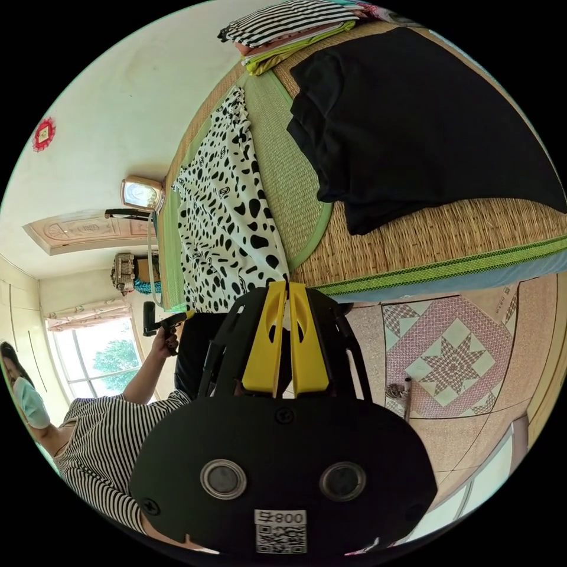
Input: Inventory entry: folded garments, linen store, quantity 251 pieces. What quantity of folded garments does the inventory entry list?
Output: The entry lists 251 pieces.
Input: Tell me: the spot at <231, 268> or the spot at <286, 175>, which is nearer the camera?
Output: The spot at <286, 175>, it seems.
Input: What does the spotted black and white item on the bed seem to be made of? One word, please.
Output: Fabric
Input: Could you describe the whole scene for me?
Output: A fisheye view shows a bedroom where clothes and fabric are laid out on a bed covered with woven matting. A person in a striped top and a face mask stands at the left near a bright window, and a black gripper with yellow fingers fills the lower middle. A patterned floor is visible on the right.
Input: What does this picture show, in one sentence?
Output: It shows a black and yellow gripper in front of a bed with clothes on it, while a masked person stands nearby in a bright room.
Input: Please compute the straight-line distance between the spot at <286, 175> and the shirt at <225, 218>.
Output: I get 146 mm.
